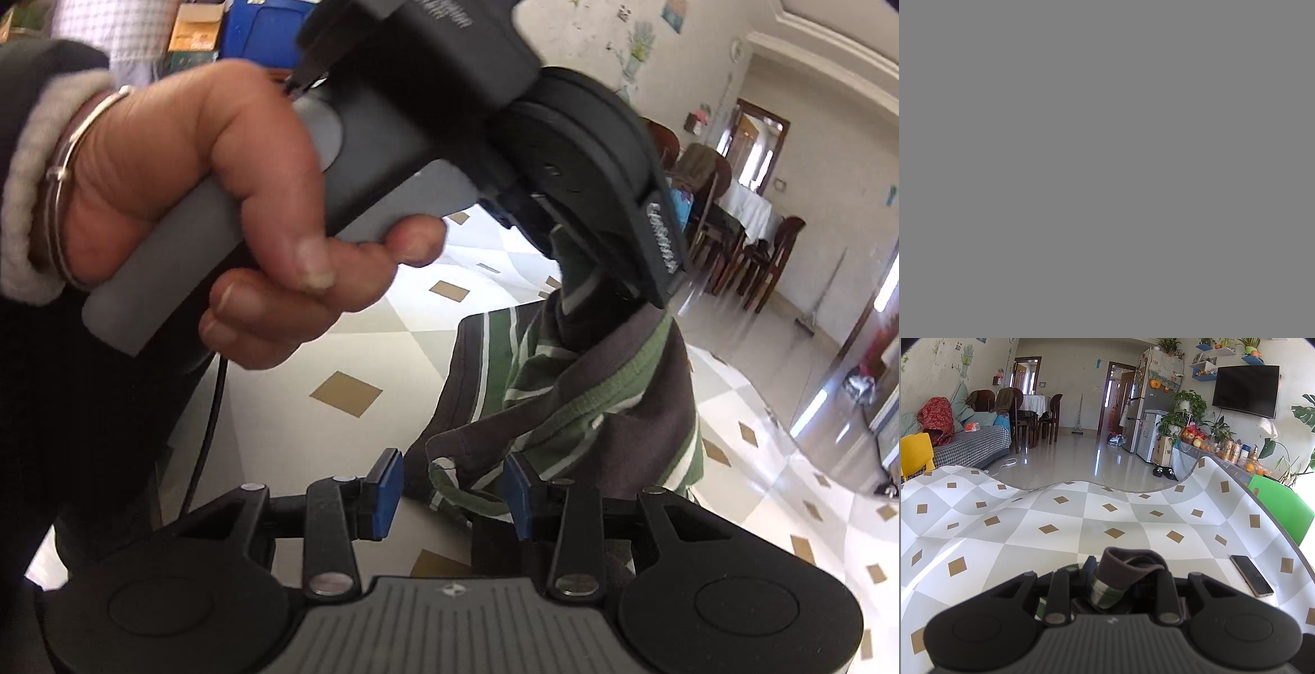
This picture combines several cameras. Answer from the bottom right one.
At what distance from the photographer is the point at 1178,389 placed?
246.3cm

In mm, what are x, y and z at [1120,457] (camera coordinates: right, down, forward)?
(129, -862, 2759)

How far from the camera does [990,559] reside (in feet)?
1.122

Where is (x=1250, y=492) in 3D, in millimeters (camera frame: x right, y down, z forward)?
(475, -82, 538)

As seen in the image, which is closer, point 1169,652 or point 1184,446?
point 1169,652

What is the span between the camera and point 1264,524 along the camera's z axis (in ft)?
1.547

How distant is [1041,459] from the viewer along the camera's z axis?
2.082m

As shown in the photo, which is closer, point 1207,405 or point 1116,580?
point 1116,580

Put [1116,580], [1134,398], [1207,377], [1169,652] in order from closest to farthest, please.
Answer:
[1169,652], [1116,580], [1207,377], [1134,398]

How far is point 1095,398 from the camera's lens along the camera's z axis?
13.541 ft

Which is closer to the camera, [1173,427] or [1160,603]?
[1160,603]

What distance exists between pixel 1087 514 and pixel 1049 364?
4854 millimetres

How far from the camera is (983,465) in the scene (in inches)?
55.35

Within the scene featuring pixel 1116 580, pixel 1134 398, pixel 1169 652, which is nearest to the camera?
pixel 1169 652

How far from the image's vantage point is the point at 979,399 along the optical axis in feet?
5.184

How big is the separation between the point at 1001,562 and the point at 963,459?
1.189 metres

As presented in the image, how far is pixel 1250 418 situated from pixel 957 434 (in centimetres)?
266.4

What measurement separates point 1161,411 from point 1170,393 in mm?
749

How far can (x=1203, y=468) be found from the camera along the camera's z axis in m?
0.781

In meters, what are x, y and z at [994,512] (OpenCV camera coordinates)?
(-0.363, -0.009, 0.517)

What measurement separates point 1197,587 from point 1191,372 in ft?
10.330

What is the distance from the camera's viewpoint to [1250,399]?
3.868ft

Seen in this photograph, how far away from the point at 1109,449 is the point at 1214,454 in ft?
6.406
